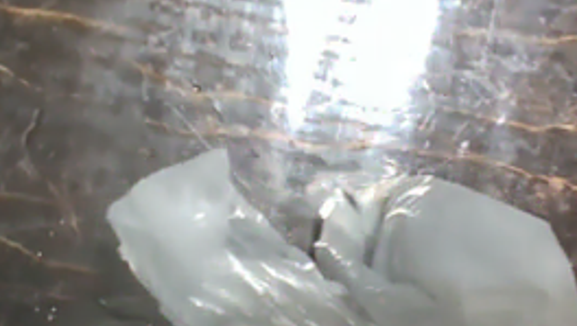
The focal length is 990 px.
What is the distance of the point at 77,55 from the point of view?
1.441 ft

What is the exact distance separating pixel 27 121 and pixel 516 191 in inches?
8.54

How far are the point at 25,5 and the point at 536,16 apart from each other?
221 millimetres

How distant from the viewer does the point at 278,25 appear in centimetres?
43.8

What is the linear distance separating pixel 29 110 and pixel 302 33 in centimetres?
12.3

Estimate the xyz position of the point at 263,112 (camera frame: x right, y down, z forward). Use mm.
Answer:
(-11, -22, 438)

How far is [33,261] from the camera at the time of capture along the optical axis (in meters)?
0.442

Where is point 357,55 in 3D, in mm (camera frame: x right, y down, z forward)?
(30, -47, 437)

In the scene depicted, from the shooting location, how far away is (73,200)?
1.446ft

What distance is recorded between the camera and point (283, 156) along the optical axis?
439 millimetres

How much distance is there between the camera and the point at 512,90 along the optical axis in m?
0.436

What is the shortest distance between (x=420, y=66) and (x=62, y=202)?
16.8cm

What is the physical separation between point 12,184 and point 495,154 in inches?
8.38

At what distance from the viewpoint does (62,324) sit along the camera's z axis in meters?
0.442

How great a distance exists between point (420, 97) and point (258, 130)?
0.073 m

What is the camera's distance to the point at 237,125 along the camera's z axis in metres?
0.439

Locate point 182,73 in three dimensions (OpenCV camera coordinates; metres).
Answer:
(-0.046, -0.039, 0.439)

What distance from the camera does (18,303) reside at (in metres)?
0.442
